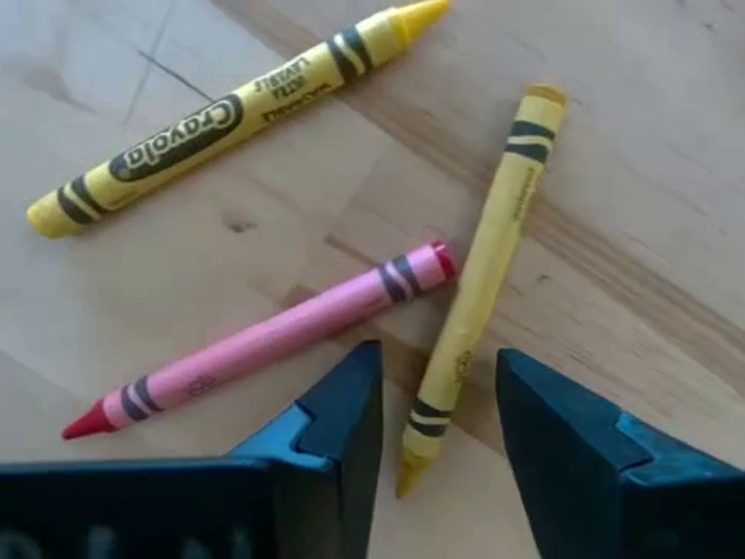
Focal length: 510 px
Point to a pink crayon.
[259, 345]
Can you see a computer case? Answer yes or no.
no
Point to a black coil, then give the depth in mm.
This photo doesn't show any black coil.
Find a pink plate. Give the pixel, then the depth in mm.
I can't tell, because I don't see any pink plate.
For this image, determine the depth of the yellow crayon @ [477, 288]. Report lengths in mm.
About 104 millimetres from the camera.
